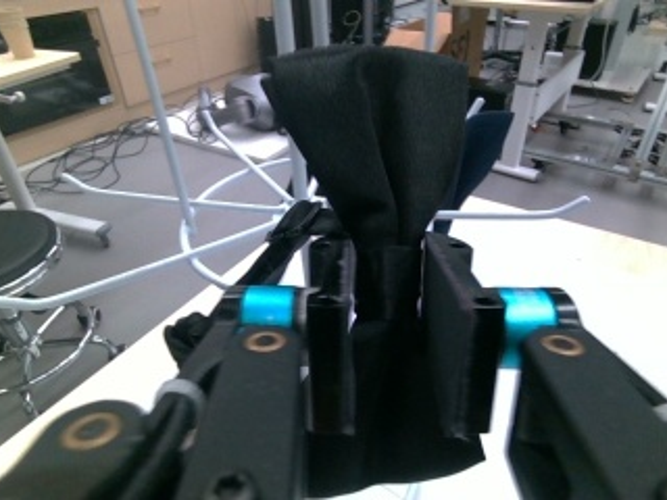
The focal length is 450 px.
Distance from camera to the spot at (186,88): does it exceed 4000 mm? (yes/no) no
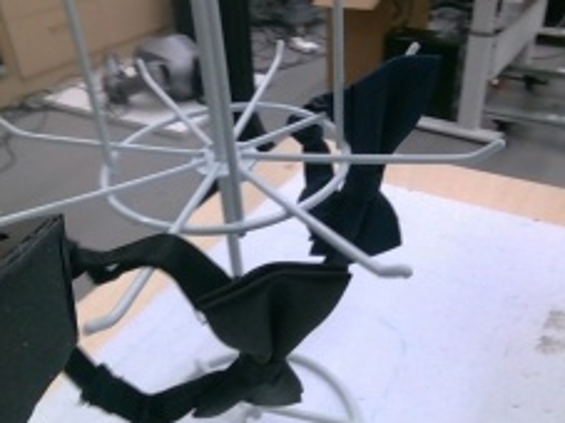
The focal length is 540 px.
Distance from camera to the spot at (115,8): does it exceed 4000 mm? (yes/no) no
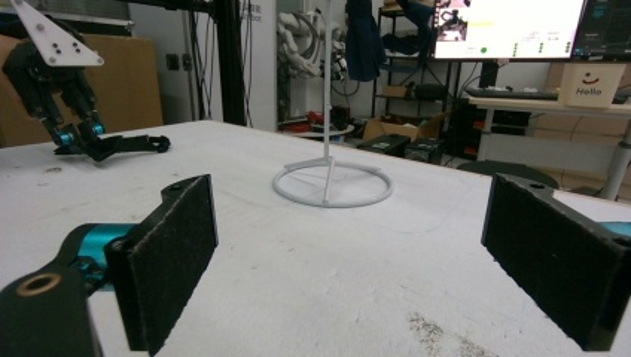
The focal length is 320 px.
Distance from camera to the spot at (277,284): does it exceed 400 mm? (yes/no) no
